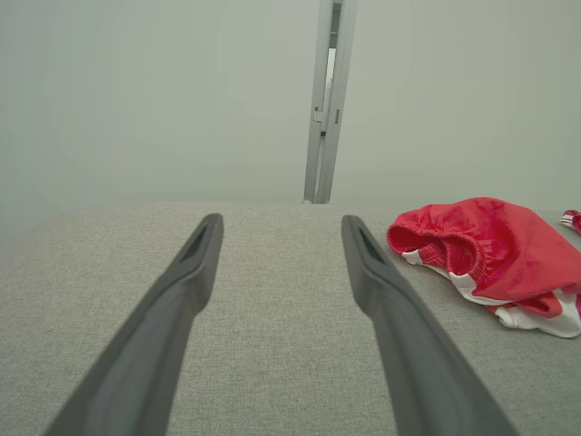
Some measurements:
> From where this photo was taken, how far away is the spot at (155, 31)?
It's about 0.641 m away.
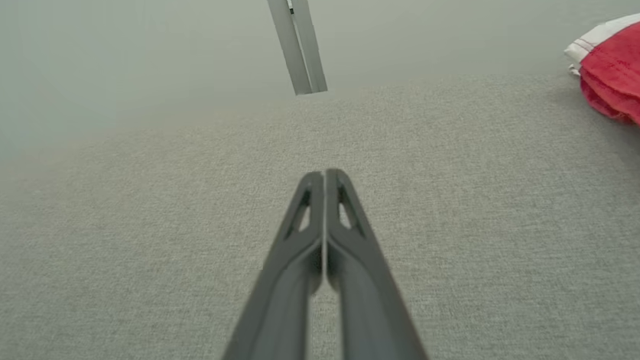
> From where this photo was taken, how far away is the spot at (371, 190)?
It's about 0.291 m away.
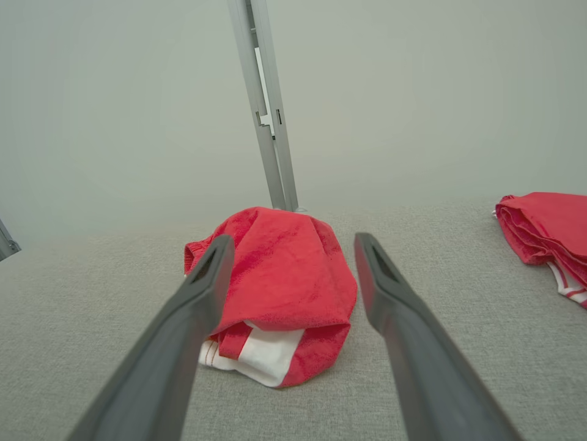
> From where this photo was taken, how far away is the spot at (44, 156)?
It's about 0.881 m away.
